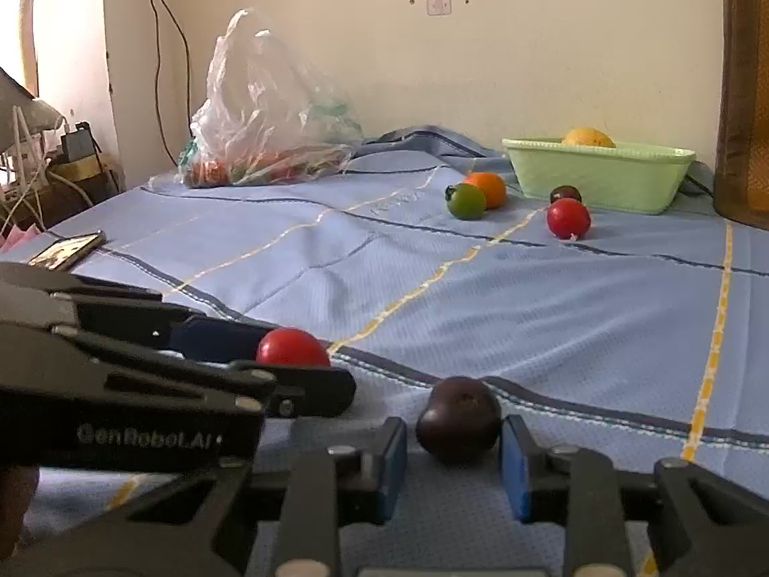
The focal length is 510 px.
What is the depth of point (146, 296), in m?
0.173
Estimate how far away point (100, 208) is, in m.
0.549
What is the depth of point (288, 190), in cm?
51.8
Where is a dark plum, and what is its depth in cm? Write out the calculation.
Location: (459, 428)
Edge pixels: (441, 463), (480, 381)
Span in the image = sqrt((480 - 441)^2 + (463 - 381)^2) = 91 px
Real span: about 2.6 cm
Depth = focal length * real span / span in the image = 510 * 2.6 / 91 = 14.6 cm
